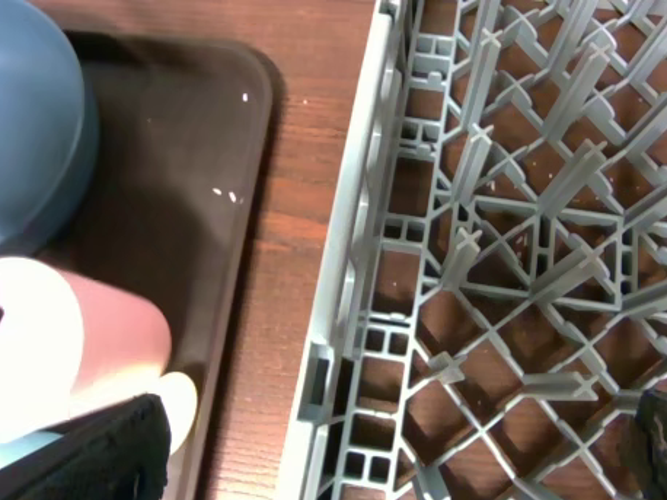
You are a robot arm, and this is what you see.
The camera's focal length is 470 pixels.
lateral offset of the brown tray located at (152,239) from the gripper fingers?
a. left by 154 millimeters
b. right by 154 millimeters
a.
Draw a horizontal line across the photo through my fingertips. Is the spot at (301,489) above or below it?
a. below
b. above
a.
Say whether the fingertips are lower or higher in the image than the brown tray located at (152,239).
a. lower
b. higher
a.
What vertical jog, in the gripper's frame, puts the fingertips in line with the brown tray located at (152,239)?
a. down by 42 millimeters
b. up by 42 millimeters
a.
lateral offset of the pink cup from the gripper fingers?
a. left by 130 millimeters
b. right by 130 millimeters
a.
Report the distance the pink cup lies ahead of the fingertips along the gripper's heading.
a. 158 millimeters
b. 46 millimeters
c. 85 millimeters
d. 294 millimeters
c.
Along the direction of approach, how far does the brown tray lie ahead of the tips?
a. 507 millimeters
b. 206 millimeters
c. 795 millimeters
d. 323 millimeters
b.
